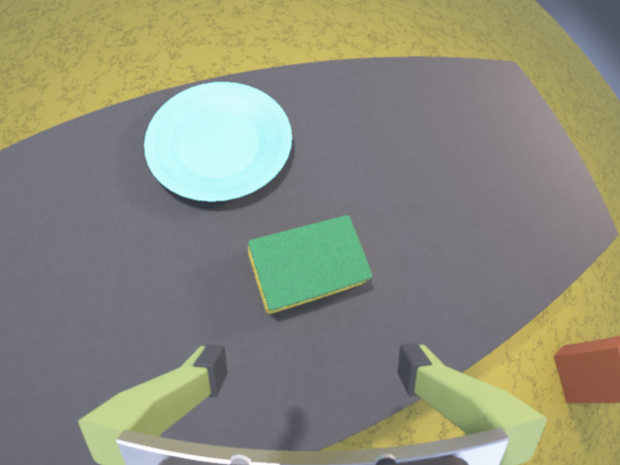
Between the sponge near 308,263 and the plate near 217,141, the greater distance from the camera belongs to the plate.
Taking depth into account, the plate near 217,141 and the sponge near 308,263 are 19.9 centimetres apart.
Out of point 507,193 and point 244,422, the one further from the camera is point 507,193.
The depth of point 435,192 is 43.6 centimetres.
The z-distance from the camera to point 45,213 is 32.0 centimetres.
